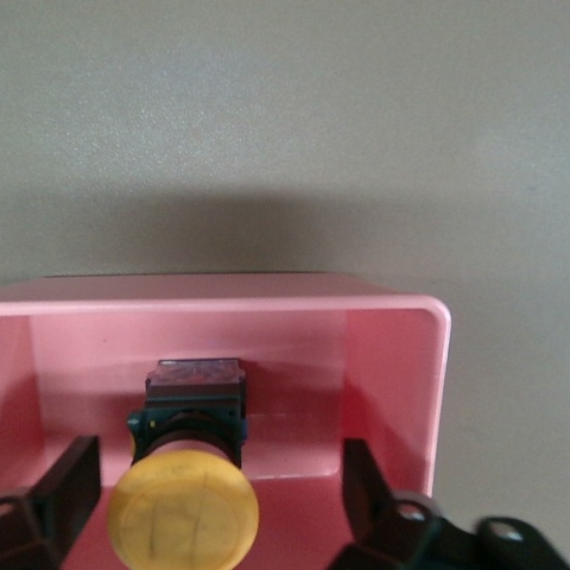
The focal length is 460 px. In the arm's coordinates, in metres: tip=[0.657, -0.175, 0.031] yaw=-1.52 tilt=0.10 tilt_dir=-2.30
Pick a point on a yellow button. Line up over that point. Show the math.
Yellow button: pixel (184, 512)
Where the gripper would land: (225, 454)
Gap right in the image: about -0.010 m
Gap up in the image: about 0.014 m (measured parallel to the ground, though from here the point appears below the landing spot)
Image right, in the arm's axes = (cos(yaw), sin(yaw)) = (cos(-1.52), sin(-1.52)) = (0.051, -0.999)
Image up, in the arm's axes = (-sin(yaw), cos(yaw)) = (0.999, 0.051)
Move = gap right * image right + gap up * image up = -0.010 * (0.051, -0.999) + 0.014 * (0.999, 0.051) = (0.013, 0.011) m
Target = tip + move = (0.657, -0.175) + (0.013, 0.011) = (0.670, -0.164) m
Distance to move = sqrt(0.013^2 + 0.011^2) = 0.017 m
Lined up before the move (within 0.02 m)? 0.017 < 0.02, so yes
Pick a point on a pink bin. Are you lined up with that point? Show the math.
Pink bin: pixel (159, 306)
Where the gripper would land: (225, 454)
Gap right in the image: about -0.016 m
Gap up in the image: about 0.063 m
Image right, in the arm's axes = (cos(yaw), sin(yaw)) = (cos(-1.52), sin(-1.52)) = (0.051, -0.999)
Image up, in the arm's axes = (-sin(yaw), cos(yaw)) = (0.999, 0.051)
Move = gap right * image right + gap up * image up = -0.016 * (0.051, -0.999) + 0.063 * (0.999, 0.051) = (0.062, 0.019) m
Target = tip + move = (0.657, -0.175) + (0.062, 0.019) = (0.719, -0.156) m
Distance to move = sqrt(0.062^2 + 0.019^2) = 0.065 m
Lined up (within 0.02 m)? 0.065 >= 0.02, so no
